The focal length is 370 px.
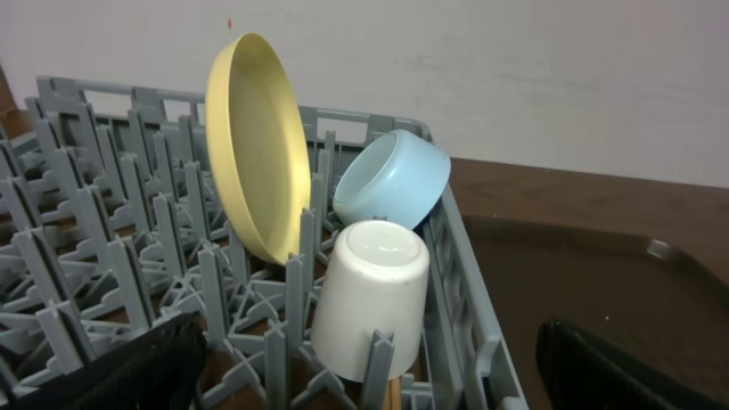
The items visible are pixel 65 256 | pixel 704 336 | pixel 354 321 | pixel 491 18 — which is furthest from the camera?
pixel 491 18

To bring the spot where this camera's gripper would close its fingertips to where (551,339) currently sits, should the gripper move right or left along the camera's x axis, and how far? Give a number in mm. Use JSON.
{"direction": "right", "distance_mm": 44}

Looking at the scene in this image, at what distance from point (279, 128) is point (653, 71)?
57.0 cm

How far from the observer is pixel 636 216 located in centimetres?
51.9

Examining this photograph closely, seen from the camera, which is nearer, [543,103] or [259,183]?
[259,183]

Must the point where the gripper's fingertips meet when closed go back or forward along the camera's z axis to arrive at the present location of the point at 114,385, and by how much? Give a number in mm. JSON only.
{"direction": "back", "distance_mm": 30}

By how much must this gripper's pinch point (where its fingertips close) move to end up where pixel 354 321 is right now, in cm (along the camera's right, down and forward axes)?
(-0.7, 3.4, 12.1)

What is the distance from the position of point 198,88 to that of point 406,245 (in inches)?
19.50

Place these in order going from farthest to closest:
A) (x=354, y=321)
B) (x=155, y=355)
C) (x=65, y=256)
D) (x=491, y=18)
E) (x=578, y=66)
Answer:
1. (x=578, y=66)
2. (x=491, y=18)
3. (x=65, y=256)
4. (x=354, y=321)
5. (x=155, y=355)

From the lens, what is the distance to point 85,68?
562 mm

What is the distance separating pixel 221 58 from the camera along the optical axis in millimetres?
239

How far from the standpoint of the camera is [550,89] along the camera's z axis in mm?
572

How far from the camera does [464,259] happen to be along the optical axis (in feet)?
0.76

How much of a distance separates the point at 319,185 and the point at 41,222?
0.22 meters

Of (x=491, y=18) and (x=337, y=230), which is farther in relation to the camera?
(x=491, y=18)

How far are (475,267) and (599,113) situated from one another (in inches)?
20.25

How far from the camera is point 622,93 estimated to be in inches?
22.69

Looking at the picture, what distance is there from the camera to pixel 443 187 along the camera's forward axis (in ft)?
1.01

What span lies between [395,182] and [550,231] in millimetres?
264

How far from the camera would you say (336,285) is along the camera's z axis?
0.22 meters

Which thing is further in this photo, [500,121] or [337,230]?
[500,121]

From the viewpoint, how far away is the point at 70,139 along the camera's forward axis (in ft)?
1.51

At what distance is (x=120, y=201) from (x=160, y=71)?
26.9 cm

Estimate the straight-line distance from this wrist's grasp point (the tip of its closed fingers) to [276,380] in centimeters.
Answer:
12.7

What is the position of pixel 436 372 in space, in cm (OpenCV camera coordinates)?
(4.5, 11.0, 24.2)

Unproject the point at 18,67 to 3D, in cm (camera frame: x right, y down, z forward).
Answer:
(-53.6, -21.2, 56.3)

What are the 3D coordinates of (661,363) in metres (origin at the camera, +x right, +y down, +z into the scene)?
(0.242, 0.130, 0.302)
